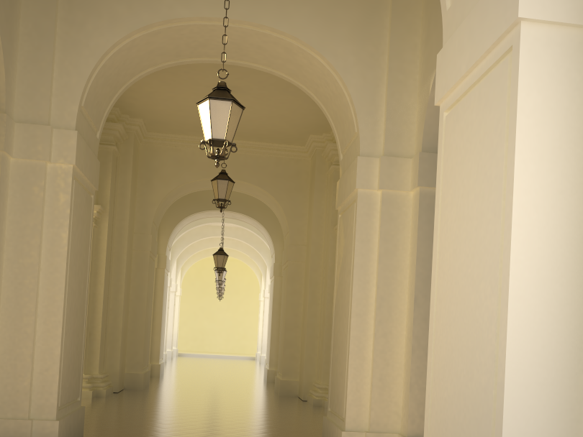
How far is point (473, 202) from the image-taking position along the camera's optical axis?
4.37 meters

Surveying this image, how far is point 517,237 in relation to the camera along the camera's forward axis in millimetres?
3739

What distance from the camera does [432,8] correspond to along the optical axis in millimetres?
8286

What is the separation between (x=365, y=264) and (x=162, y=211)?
10338 millimetres

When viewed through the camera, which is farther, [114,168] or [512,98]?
[114,168]

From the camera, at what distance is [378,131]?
8544mm

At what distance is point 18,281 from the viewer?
299 inches

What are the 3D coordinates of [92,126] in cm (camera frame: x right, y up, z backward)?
(-276, 126, -908)

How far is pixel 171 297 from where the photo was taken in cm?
3318

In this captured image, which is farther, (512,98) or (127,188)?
(127,188)

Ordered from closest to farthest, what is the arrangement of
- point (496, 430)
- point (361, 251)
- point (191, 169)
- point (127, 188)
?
point (496, 430) < point (361, 251) < point (127, 188) < point (191, 169)

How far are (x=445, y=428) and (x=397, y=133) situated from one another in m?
4.82

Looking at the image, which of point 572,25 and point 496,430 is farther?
point 572,25

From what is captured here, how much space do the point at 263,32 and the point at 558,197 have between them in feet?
19.1

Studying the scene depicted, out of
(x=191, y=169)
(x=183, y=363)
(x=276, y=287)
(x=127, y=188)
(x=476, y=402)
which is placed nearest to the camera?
(x=476, y=402)

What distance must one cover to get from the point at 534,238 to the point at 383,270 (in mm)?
4410

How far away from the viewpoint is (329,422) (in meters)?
8.68

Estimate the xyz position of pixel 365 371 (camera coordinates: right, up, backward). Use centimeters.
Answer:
(96, -197, -796)

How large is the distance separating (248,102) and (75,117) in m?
6.43

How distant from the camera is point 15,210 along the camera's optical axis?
25.4ft

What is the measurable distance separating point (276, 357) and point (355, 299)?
42.8 feet

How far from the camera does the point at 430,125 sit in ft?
26.7

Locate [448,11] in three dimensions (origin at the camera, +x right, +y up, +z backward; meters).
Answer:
(1.25, 1.63, -5.32)
